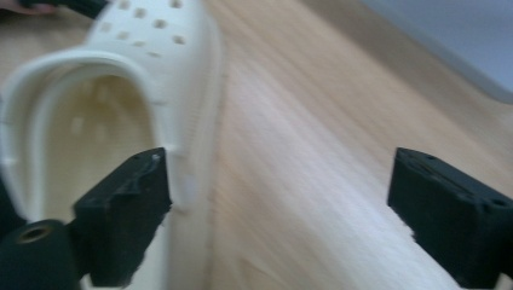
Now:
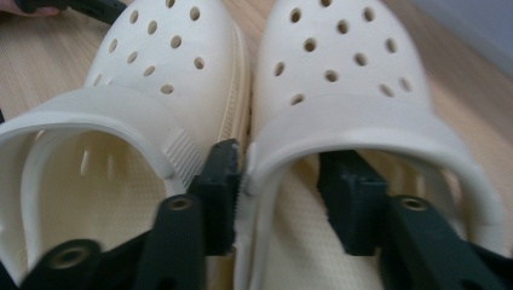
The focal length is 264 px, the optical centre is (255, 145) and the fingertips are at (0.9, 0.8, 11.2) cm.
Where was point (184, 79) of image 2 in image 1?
[168, 50]
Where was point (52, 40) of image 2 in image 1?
[45, 36]
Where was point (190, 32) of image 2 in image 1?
[172, 17]
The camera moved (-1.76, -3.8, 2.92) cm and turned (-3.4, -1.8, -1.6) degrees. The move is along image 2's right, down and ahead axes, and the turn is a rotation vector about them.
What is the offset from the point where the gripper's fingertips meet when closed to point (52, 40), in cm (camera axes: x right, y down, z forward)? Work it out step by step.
Same point in image 1: (45, 36)
Lens distortion: small
With the camera's turn undone = (45, 36) rotated by (3.4, 1.8, 1.6) degrees = (56, 14)
Parallax in y = 14 - 40 = -26 px
Pixels from centre = 14 - 145 = -131 px
Depth = (focal length * move down - pixels from centre * move ahead) / parallax = (264 * (-3.8) - (-131) * 2.92) / (-26) = (-1003.2 - (-382.52)) / (-26) = -620.68 / (-26) = 23.9 cm
Right of the camera ≈ -18.7 cm
Down from the camera ≈ -9.7 cm
Offset = (right, down, depth) - fingertips = (-18.7, -9.7, 23.9) - (0.9, 0.8, 11.2) = (-19.6, -10.5, 12.7) cm
Would closing now pinch that exact spot? no
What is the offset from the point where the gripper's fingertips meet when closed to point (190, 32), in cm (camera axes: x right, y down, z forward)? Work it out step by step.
Same point in image 1: (172, 17)
Lens distortion: small
With the camera's turn undone = (172, 17) rotated by (3.4, 1.8, 1.6) degrees = (182, -4)
Parallax in y = -4 - 32 = -36 px
Pixels from centre = -4 - 145 = -149 px
Depth = (focal length * move down - pixels from centre * move ahead) / parallax = (264 * (-3.8) - (-149) * 2.92) / (-36) = (-1003.2 - (-435.08)) / (-36) = -568.12 / (-36) = 15.8 cm
Right of the camera = (x - centre x) * depth / focal length = (190 - 255) * 15.8 / 264 = -3.9 cm
Down from the camera = (y - centre y) * depth / focal length = (32 - 145) * 15.8 / 264 = -6.8 cm
Offset = (right, down, depth) - fingertips = (-3.9, -6.8, 15.8) - (0.9, 0.8, 11.2) = (-4.8, -7.6, 4.6) cm
Would closing now pinch that exact spot? no
